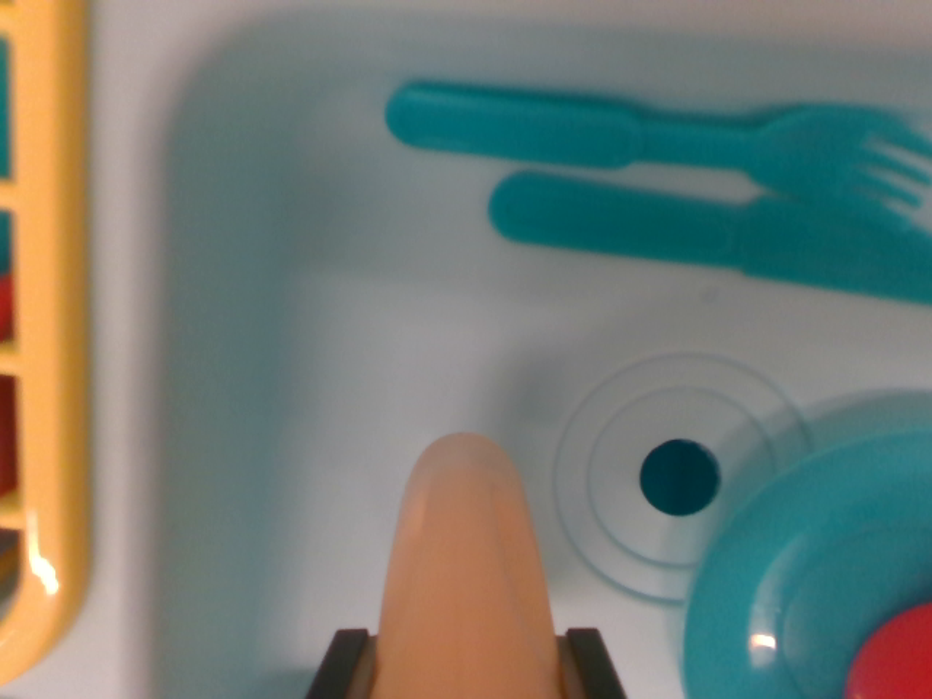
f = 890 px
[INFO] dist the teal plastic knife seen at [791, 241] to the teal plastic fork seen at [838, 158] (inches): 0.8
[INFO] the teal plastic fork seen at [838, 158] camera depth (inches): 7.0
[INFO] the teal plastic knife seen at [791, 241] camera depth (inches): 7.4
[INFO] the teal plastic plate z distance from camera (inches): 7.8
